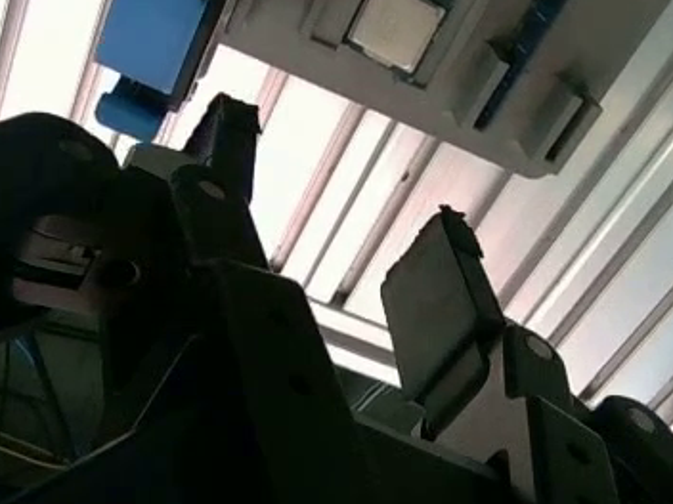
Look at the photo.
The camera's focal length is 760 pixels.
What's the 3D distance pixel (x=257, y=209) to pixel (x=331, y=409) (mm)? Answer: Around 312 mm
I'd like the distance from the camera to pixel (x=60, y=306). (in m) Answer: Around 0.099 m
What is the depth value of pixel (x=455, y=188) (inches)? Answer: Around 15.0 in
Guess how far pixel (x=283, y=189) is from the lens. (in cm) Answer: Around 38.0 cm
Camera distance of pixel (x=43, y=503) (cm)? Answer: Around 6.3 cm
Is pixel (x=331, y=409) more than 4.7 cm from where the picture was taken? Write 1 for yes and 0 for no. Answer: 1
